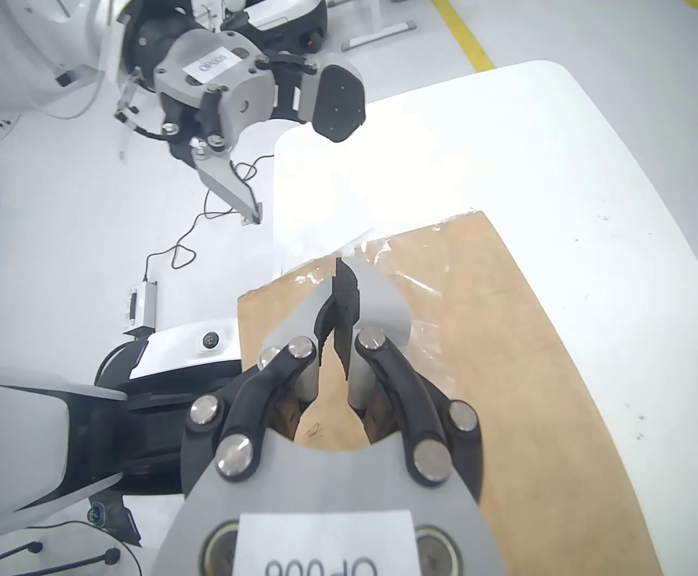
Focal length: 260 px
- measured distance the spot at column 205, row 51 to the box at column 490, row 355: 0.28 metres
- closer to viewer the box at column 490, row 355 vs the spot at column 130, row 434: the box at column 490, row 355
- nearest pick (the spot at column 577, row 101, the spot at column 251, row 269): the spot at column 577, row 101
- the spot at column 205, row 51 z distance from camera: 0.17 metres
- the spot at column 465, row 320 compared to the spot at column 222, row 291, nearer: the spot at column 465, row 320
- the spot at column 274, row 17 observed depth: 1.49 metres
